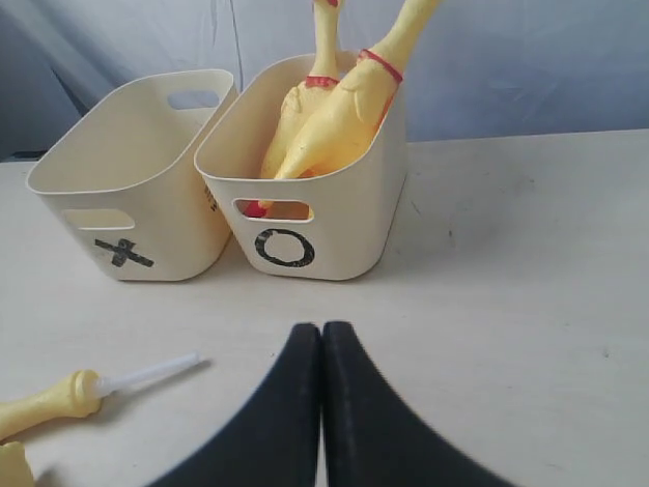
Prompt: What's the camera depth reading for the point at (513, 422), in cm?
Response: 39.2

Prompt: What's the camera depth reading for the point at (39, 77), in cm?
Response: 108.7

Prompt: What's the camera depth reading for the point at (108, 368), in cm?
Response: 51.8

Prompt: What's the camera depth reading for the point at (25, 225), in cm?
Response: 75.1

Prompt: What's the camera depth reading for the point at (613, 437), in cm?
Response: 37.0

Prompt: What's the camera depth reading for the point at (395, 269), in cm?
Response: 52.9

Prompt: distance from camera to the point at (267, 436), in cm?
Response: 7.3

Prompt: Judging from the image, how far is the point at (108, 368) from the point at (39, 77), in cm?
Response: 84.2

